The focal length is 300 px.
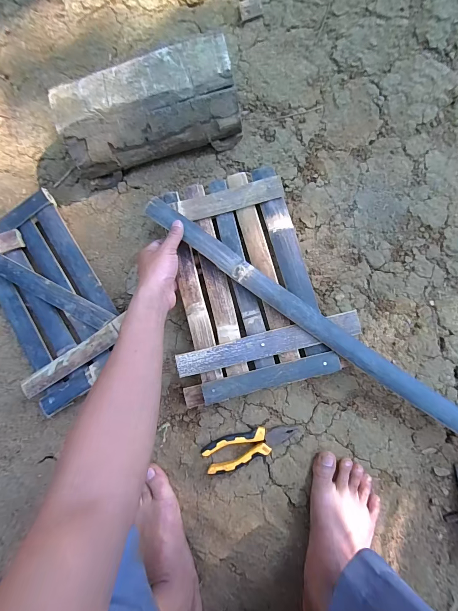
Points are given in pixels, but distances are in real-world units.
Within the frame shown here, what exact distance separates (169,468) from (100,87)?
0.61 meters

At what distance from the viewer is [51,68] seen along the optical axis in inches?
24.78

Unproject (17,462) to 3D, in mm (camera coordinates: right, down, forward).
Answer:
(-383, 284, 549)

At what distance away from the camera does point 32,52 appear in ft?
2.07

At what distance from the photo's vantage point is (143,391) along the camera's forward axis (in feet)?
1.12

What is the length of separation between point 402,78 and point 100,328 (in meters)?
0.67

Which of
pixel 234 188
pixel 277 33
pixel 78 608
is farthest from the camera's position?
pixel 277 33

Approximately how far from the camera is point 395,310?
19.72 inches

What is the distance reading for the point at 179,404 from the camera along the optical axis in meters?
0.51

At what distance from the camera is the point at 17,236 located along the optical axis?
0.55m

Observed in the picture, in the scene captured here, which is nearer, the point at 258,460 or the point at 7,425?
the point at 258,460

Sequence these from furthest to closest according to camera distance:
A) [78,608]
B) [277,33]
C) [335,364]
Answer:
[277,33]
[335,364]
[78,608]

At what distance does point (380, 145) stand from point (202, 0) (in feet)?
1.50

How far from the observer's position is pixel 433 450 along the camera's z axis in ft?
1.55

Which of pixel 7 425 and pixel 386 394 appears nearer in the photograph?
pixel 386 394

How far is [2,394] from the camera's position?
558 mm

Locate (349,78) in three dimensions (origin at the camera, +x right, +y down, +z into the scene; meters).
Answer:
(0.214, -0.401, 0.546)

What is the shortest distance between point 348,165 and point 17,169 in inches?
24.72

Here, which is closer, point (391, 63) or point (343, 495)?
point (343, 495)

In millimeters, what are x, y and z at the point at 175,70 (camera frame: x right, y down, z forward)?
(-80, -351, 463)

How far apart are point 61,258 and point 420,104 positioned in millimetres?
676

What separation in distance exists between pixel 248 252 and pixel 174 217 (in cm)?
13.0

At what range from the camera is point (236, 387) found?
457 millimetres
